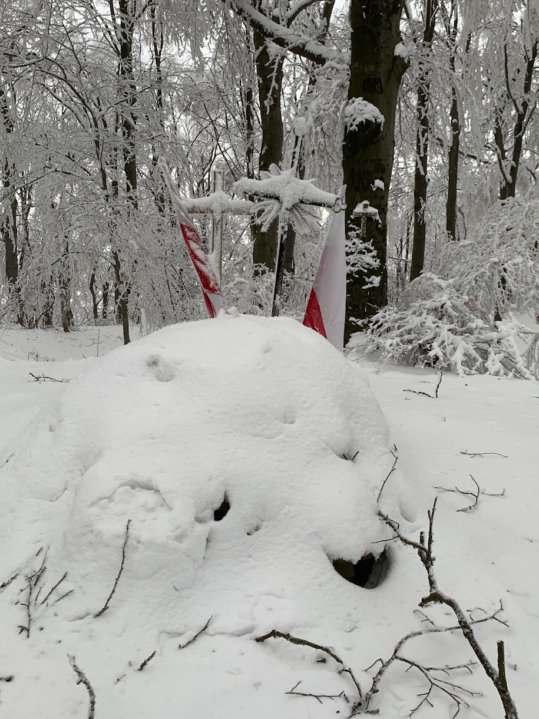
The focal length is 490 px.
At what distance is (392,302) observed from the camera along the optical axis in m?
5.18

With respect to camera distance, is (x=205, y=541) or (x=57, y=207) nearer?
(x=205, y=541)

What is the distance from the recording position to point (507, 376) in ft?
14.0

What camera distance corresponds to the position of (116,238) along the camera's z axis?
5672 mm

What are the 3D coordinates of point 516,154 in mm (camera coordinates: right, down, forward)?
(4394, -3644, 8773)

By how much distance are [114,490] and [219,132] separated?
10760 millimetres

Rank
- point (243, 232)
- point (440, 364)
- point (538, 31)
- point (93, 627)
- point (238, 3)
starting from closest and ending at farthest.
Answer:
point (93, 627) → point (440, 364) → point (238, 3) → point (538, 31) → point (243, 232)

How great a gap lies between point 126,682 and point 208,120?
981 centimetres

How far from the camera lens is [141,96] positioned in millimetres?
5711

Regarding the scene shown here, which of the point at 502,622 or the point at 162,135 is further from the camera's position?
the point at 162,135

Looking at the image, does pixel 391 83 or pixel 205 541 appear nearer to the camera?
pixel 205 541

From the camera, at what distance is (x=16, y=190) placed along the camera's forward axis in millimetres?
6188

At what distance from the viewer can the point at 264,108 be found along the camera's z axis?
671 centimetres

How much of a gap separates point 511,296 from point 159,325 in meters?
4.54

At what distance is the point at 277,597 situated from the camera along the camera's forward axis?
1411mm

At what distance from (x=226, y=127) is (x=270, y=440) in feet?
29.7

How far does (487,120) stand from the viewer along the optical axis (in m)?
8.83

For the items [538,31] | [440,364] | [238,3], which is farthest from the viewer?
[538,31]

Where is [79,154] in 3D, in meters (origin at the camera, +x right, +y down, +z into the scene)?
(-2.23, -2.41, 5.79)

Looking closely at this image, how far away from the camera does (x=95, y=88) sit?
5.29m

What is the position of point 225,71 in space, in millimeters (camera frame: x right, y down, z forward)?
(-573, -3731, 6391)

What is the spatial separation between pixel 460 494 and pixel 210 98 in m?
7.35

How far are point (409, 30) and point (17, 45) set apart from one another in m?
5.05
